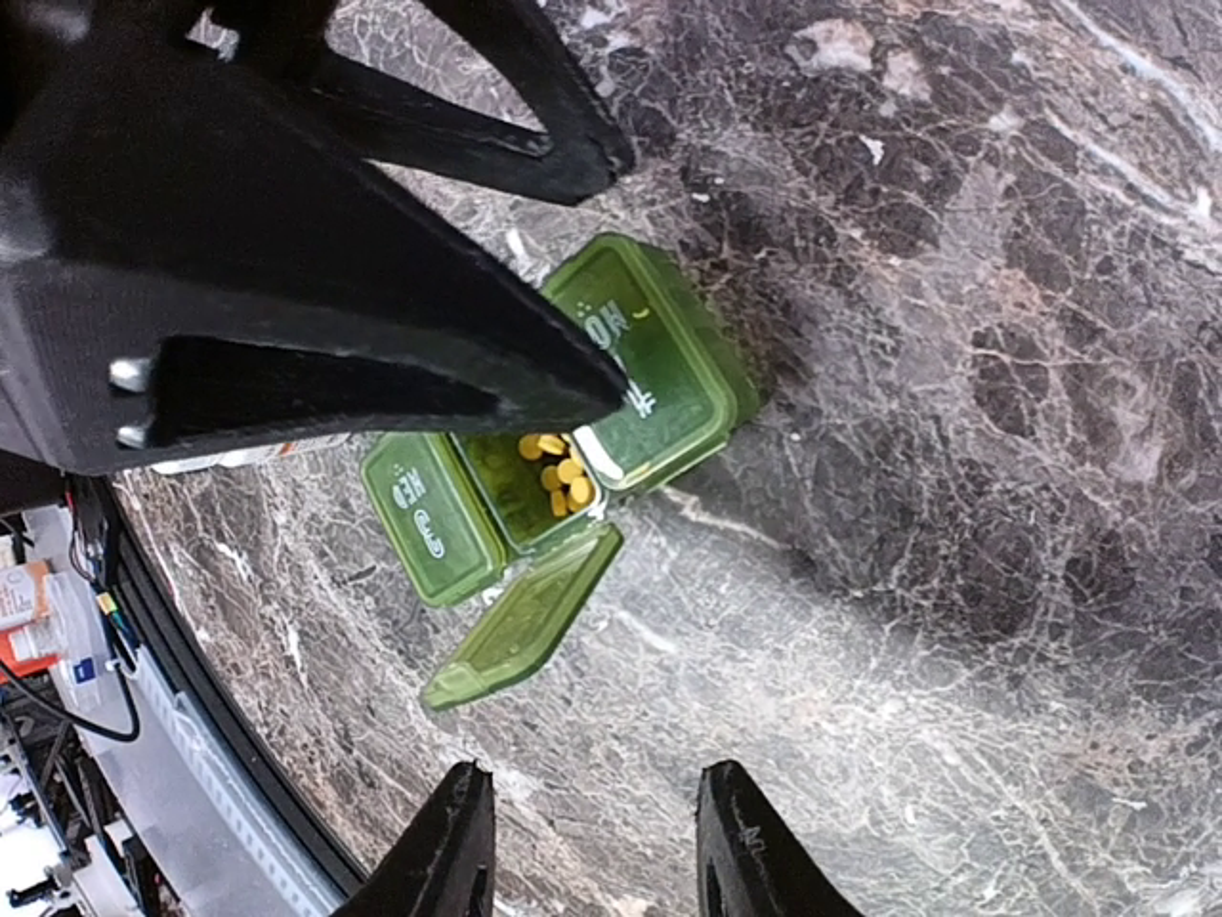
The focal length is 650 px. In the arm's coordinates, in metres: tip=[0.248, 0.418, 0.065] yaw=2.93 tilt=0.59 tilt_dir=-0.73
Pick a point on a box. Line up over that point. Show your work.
Box: at (461, 501)
Going straight down, the gripper lands at: (713, 663)
Offset right in the image ≈ -0.047 m
Offset up in the image ≈ 0.036 m
Image right, in the arm's axes = (cos(yaw), sin(yaw)) = (cos(2.93), sin(2.93)) = (-0.978, 0.210)
Image up, in the arm's axes = (-sin(yaw), cos(yaw)) = (-0.210, -0.978)
Move = offset right × image right + offset up × image up = -0.047 × (-0.978, 0.210) + 0.036 × (-0.210, -0.978) = (0.038, -0.045) m
Target = tip + move = (0.248, 0.418) + (0.038, -0.045) = (0.286, 0.373) m
Length of the move = √(0.038² + (-0.045)²) = 0.059 m
Lined up before moving (within 0.02 m)? 0.059 ≥ 0.02, so no
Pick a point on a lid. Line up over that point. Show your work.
Lid: at (510, 644)
Going straight down, the gripper lands at: (713, 663)
Offset right in the image ≈ -0.013 m
Offset up in the image ≈ 0.024 m
Image right, in the arm's axes = (cos(yaw), sin(yaw)) = (cos(2.93), sin(2.93)) = (-0.978, 0.210)
Image up, in the arm's axes = (-sin(yaw), cos(yaw)) = (-0.210, -0.978)
Move = offset right × image right + offset up × image up = -0.013 × (-0.978, 0.210) + 0.024 × (-0.210, -0.978) = (0.008, -0.026) m
Target = tip + move = (0.248, 0.418) + (0.008, -0.026) = (0.256, 0.392) m
Length of the move = √(0.008² + (-0.026)²) = 0.027 m
Lined up before moving (within 0.02 m)? 0.027 ≥ 0.02, so no
